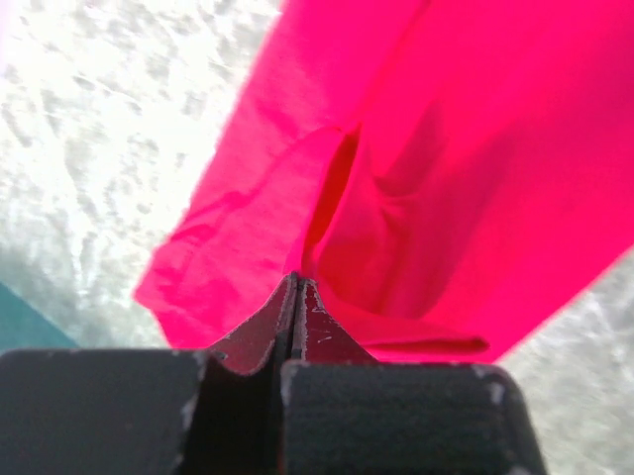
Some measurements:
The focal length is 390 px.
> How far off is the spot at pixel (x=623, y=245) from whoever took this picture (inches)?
8.4 in.
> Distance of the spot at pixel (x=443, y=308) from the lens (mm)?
256 mm.
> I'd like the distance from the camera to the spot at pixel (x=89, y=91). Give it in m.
0.342 m.
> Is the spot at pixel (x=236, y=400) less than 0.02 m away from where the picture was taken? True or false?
False.
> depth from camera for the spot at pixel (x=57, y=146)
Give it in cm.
37.3 cm.
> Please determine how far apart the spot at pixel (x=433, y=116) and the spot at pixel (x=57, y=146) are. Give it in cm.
35.1 cm.
